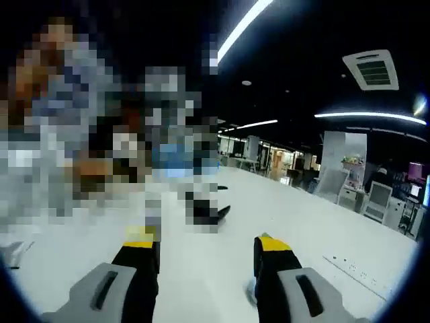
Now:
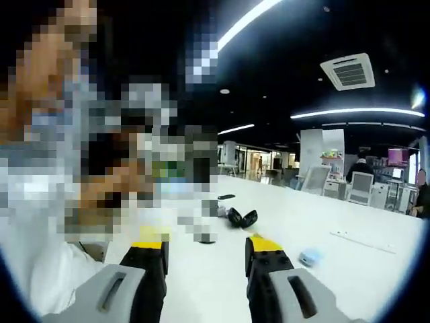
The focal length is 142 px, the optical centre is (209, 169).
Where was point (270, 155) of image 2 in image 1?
[293, 154]
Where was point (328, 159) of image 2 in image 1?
[348, 164]
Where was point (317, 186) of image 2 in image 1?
[332, 192]
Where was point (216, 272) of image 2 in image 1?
hidden
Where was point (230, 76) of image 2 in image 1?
[250, 66]
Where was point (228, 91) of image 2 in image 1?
[250, 83]
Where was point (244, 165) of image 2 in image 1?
[266, 162]
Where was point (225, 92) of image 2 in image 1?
[247, 84]
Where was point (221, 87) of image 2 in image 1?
[242, 78]
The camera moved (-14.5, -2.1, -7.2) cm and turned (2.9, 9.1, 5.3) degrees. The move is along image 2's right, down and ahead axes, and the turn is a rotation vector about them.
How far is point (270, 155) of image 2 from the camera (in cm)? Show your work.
Match in image 1: (293, 154)
Lens distortion: too large to triangulate
Depth by eye: about 498.6 cm
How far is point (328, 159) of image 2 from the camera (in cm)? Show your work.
Match in image 1: (348, 164)
Lens distortion: too large to triangulate
Depth by eye: about 279.1 cm
